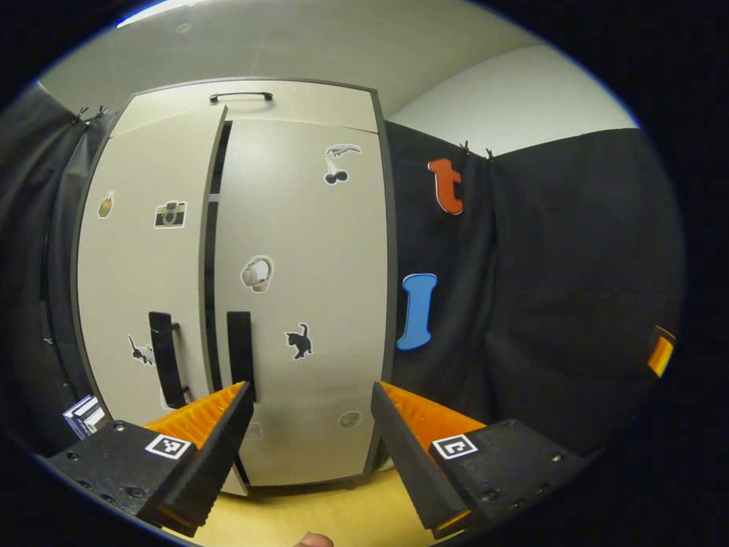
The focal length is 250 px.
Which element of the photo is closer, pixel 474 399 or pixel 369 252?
pixel 369 252

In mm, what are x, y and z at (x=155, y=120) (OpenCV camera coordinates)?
(-341, -318, 237)

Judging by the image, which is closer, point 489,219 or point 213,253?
point 213,253

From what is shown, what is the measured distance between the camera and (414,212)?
892mm

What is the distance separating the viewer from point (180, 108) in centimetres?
25.4

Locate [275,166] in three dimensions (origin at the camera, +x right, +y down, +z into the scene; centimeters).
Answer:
(-12.4, -18.2, 32.0)

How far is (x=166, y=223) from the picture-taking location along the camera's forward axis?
0.248m

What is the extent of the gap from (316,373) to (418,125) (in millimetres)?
2182

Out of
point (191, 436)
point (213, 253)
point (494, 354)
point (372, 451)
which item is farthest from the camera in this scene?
point (494, 354)

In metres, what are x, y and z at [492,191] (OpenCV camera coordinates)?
(0.660, -0.449, 1.073)

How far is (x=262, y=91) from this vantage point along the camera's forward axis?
1.021ft

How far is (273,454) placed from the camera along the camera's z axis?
0.304m

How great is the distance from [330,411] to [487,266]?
3.172 feet

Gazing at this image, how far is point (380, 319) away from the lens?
0.368 meters

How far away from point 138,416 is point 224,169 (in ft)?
1.576

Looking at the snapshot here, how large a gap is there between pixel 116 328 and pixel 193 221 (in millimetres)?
218

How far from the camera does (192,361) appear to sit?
0.254 m

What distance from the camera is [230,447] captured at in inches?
3.03

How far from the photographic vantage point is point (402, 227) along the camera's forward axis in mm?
871

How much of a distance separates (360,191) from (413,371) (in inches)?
32.26

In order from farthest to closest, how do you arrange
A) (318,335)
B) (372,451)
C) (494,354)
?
(494,354)
(372,451)
(318,335)

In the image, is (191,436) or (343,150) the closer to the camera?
(191,436)

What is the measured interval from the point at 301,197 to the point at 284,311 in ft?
0.604
